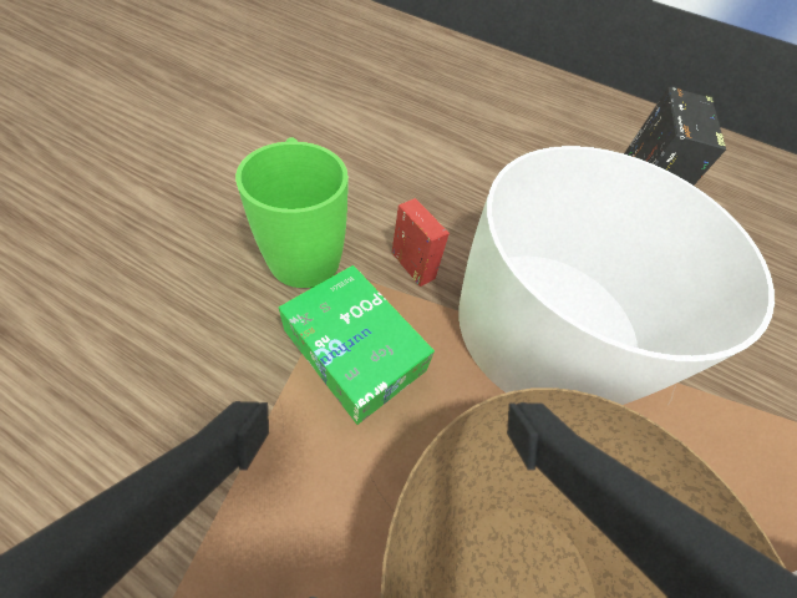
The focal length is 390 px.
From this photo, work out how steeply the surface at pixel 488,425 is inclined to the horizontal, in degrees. 66
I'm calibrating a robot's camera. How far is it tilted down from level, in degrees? 55
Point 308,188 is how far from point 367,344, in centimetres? 14
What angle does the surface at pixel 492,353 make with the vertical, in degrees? 6
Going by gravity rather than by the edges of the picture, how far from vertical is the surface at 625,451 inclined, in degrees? 25
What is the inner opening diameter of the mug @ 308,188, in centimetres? 6
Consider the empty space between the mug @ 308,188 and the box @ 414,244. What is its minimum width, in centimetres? 4
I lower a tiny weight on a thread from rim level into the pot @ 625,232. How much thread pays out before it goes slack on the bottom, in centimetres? 10
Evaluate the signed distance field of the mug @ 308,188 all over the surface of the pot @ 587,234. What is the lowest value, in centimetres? 9
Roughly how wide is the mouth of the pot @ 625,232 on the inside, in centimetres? 16
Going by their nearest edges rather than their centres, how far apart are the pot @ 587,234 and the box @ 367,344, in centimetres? 3
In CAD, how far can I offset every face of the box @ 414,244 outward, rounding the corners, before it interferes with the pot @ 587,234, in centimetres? 2
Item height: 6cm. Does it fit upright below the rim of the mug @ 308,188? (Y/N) Y
